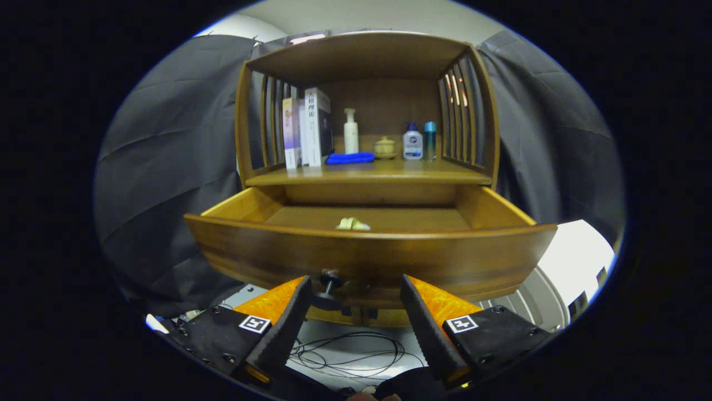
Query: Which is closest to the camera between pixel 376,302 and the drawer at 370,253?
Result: The drawer at 370,253 is closest.
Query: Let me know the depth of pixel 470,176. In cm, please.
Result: The camera is 30.1 cm from pixel 470,176.
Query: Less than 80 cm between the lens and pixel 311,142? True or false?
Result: true
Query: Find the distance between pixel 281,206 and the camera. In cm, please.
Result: 46.7 cm.
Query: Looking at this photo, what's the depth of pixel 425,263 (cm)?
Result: Around 14.1 cm.
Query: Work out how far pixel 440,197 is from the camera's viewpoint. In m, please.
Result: Roughly 0.424 m.
